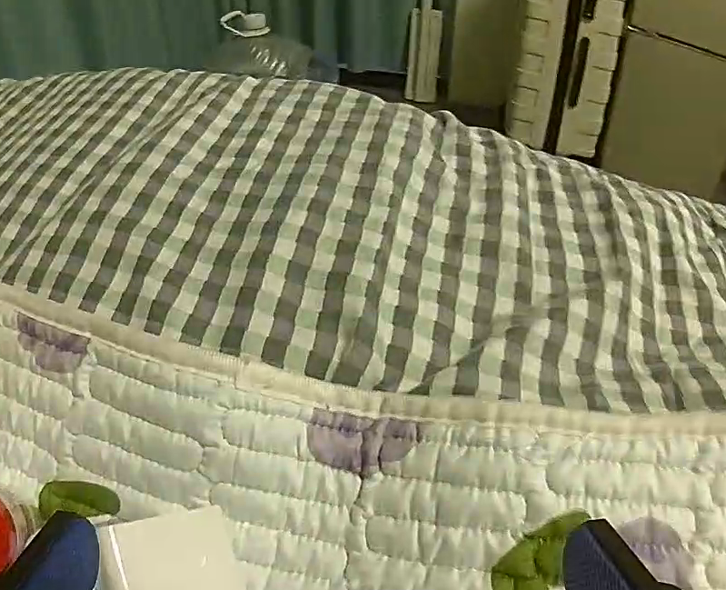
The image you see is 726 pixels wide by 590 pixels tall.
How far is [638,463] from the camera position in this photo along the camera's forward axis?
174 millimetres

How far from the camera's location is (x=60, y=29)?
1234mm

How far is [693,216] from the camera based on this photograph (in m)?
0.311

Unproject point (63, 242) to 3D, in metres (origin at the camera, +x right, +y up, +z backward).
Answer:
(-0.149, 0.030, -0.252)

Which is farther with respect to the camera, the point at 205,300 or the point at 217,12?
the point at 217,12

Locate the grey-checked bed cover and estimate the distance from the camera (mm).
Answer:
[334, 219], 267 mm

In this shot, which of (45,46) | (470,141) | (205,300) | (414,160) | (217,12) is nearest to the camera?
(205,300)

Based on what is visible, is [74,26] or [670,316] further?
[74,26]

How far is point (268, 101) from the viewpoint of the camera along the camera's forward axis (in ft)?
1.138

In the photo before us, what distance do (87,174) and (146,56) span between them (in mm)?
1613

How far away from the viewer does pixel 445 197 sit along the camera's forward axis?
0.297 m

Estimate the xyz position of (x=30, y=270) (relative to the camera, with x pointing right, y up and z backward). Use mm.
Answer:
(-162, 16, -242)

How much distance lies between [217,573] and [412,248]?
16.9cm

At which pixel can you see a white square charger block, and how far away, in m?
(175,587), 0.157 m

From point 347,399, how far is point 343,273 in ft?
0.199

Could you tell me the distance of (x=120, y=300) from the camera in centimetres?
23.0

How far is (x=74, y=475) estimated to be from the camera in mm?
197

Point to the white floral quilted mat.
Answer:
(516, 474)

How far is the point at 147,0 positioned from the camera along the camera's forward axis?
155.6 cm

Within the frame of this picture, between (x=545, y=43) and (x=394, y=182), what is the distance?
1.321 meters
